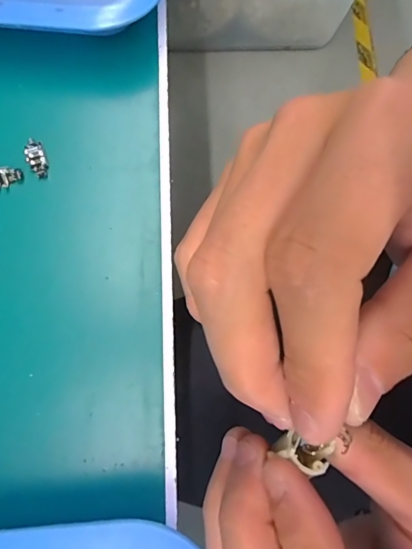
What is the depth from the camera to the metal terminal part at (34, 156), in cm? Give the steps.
Edge pixels: (29, 138), (42, 179)
Real size across the view ≈ 2.7 cm
Apparent size = √((42 − 29)² + (179 − 138)²) = 43 px
Focal length ≈ 400 px
Distance from the camera = focal length × real size ÷ apparent size = 400 × 2.7 ÷ 43 = 25.1 cm
